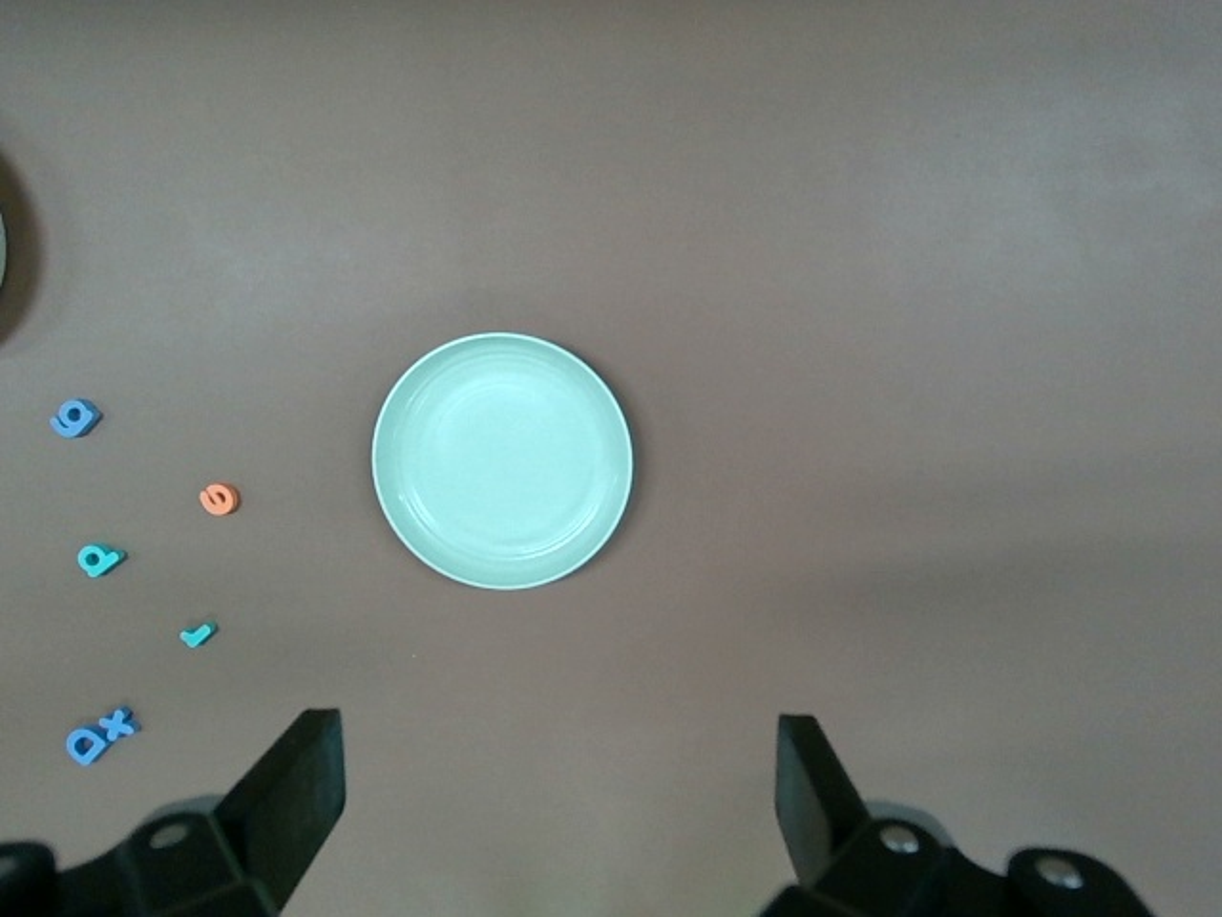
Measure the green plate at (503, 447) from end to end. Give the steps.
True size ~ 19.7 cm
Edges: (373, 461), (631, 461)
Size in the image = 631 - 373 = 258 px
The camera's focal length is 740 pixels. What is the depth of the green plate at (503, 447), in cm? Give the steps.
Depth = focal length * true size / size in the image = 740 * 19.7 / 258 = 56.5 cm
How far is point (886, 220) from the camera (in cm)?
55.1
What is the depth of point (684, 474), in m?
0.586
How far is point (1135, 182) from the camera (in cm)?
54.3
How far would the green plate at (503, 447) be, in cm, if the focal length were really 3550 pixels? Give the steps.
Depth = focal length * true size / size in the image = 3550 * 19.7 / 258 = 271.1 cm
